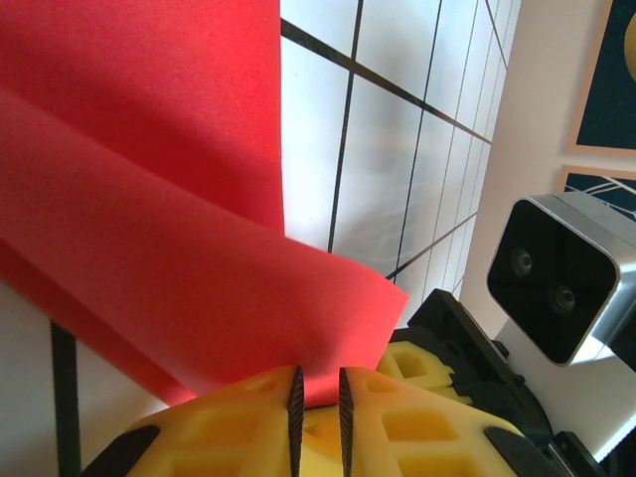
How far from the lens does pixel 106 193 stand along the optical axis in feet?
0.213

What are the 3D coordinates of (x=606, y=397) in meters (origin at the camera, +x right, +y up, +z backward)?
(0.089, -0.048, -0.119)

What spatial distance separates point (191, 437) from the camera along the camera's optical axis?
0.063 metres

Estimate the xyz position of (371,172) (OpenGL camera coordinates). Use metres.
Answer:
(0.024, 0.030, -0.173)

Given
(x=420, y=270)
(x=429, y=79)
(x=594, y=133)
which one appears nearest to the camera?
(x=429, y=79)

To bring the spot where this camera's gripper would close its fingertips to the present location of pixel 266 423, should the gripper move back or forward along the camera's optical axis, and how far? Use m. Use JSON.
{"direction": "back", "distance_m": 0.028}

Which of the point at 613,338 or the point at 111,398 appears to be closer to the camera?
the point at 111,398

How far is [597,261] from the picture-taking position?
4.02 inches

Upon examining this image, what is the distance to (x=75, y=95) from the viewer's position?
0.060m

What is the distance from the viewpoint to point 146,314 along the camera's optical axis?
0.078 metres

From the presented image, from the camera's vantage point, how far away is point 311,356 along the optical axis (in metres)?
0.101

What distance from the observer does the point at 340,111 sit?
136 mm

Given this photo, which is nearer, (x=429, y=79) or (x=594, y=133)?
(x=429, y=79)

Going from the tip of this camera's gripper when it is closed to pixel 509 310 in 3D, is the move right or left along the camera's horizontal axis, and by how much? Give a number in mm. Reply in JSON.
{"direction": "right", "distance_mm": 66}

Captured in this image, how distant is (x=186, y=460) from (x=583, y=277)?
0.107 m

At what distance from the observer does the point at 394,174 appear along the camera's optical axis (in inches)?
7.96

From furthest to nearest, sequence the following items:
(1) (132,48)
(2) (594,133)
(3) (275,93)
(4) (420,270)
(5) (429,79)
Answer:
(2) (594,133), (4) (420,270), (5) (429,79), (3) (275,93), (1) (132,48)

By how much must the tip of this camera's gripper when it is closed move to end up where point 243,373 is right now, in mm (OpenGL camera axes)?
(-19, 2, -2)

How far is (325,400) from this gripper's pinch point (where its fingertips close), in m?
0.027

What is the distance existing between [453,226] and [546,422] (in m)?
0.301

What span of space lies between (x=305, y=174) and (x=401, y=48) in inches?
3.59

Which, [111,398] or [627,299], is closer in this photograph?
[111,398]

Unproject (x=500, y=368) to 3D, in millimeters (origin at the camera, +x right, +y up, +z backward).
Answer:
(68, -47, -143)

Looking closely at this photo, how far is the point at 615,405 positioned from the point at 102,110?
15.4 centimetres

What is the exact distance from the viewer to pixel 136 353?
80 mm

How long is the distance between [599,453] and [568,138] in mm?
593
